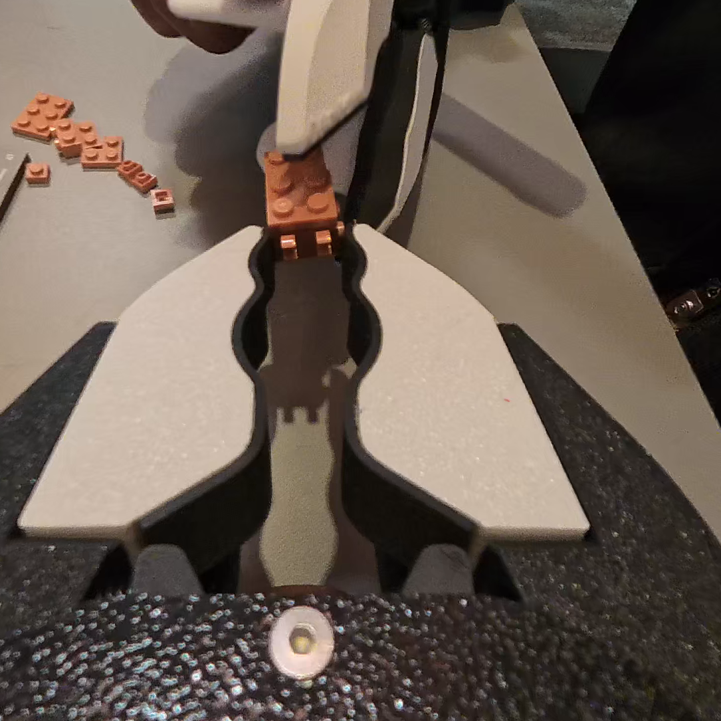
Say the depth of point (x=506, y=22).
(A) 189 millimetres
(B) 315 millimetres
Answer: (B) 315 millimetres
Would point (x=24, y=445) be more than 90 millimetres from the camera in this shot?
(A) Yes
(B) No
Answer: (B) No
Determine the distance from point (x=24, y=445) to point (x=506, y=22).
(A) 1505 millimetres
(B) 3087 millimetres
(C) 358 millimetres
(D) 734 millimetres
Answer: (C) 358 millimetres
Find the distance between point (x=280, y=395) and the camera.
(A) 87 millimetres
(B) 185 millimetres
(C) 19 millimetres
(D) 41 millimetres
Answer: (B) 185 millimetres
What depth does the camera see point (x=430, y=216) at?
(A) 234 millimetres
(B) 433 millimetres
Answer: (A) 234 millimetres
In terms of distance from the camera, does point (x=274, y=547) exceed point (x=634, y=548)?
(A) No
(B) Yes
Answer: (B) Yes
